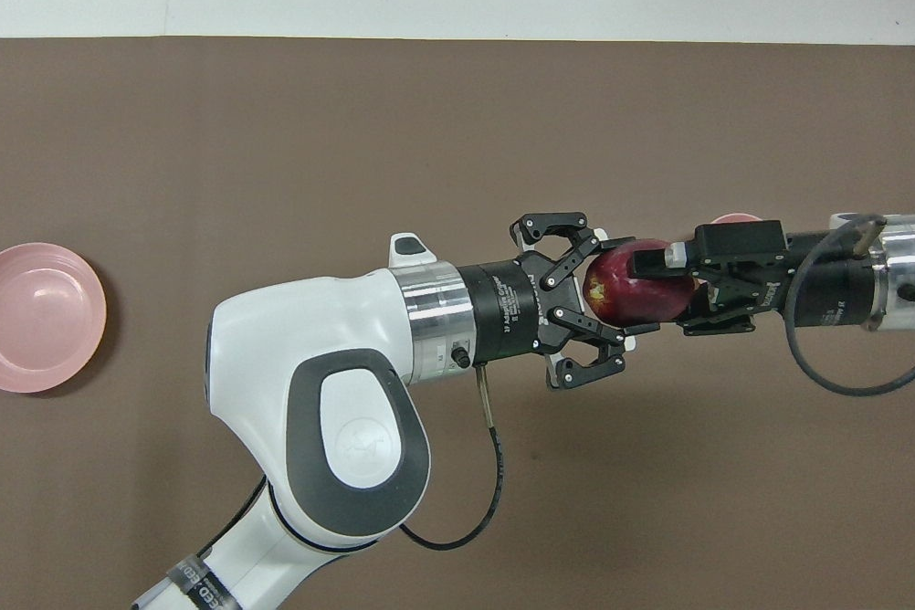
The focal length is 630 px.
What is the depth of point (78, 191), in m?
0.890
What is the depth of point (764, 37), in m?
0.941
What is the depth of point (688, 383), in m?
0.862
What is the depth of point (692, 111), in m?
0.923
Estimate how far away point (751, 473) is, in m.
0.851
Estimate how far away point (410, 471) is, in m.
0.374
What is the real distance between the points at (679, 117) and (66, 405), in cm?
95.7
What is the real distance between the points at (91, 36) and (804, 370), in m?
1.132
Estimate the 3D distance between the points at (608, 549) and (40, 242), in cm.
87.8
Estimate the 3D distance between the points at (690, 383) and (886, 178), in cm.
41.6
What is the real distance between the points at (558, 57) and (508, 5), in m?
0.113
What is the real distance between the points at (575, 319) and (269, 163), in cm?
56.9
